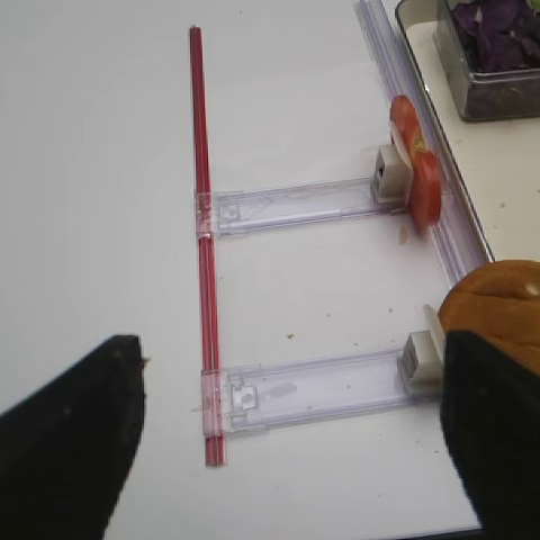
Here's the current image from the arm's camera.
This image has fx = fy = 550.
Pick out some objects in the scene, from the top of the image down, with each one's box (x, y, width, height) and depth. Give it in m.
- clear plastic rail: [356, 0, 137, 285], 0.381 m
- red plastic strip: [189, 27, 37, 439], 0.317 m
- red tomato slice: [407, 151, 35, 81], 0.353 m
- clear plastic rail: [197, 178, 207, 58], 0.408 m
- clear plastic rail: [202, 350, 237, 86], 0.331 m

